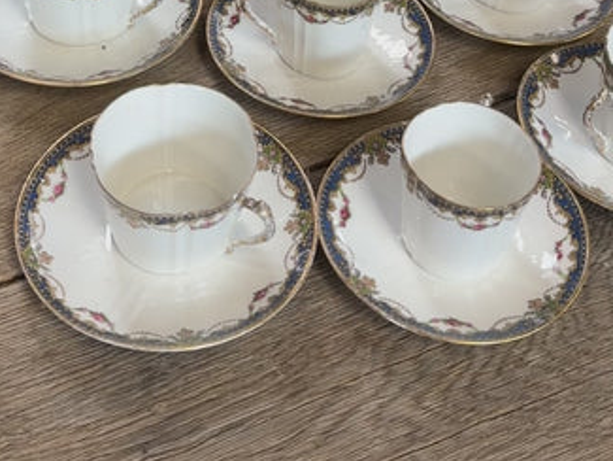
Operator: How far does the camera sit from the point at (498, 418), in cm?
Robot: Around 88.9 cm
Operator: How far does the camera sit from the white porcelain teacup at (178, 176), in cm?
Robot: Around 96.2 cm
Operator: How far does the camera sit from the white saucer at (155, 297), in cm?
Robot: Around 92.1 cm
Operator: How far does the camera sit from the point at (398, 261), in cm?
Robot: Around 93.6 cm
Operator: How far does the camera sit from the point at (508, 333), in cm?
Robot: Around 90.8 cm
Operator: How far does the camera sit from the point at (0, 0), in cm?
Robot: Around 105.7 cm
